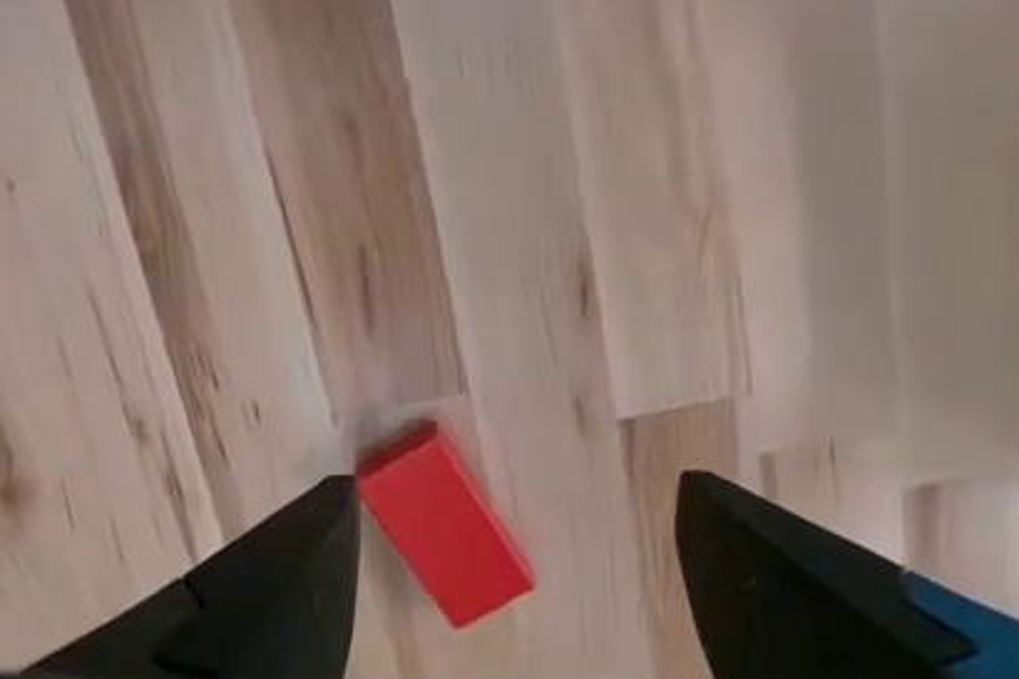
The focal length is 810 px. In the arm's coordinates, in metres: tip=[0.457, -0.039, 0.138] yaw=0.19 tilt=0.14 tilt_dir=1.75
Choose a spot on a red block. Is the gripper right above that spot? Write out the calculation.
Red block: at (451, 538)
Going straight down, the gripper lands at: (488, 329)
Gap right in the image: about -0.011 m
Gap up in the image: about -0.063 m
Image right, in the arm's axes = (cos(yaw), sin(yaw)) = (cos(0.19), sin(0.19)) = (0.982, 0.189)
Image up, in the arm's axes = (-sin(yaw), cos(yaw)) = (-0.189, 0.982)
Move = gap right * image right + gap up * image up = -0.011 * (0.982, 0.189) + (-0.063) * (-0.189, 0.982) = (0.001, -0.064) m
Target = tip + move = (0.457, -0.039) + (0.001, -0.064) = (0.458, -0.103) m
Distance to move = sqrt(0.001^2 + (-0.064)^2) = 0.064 m
Lined up (within 0.02 m)? 0.064 >= 0.02, so no
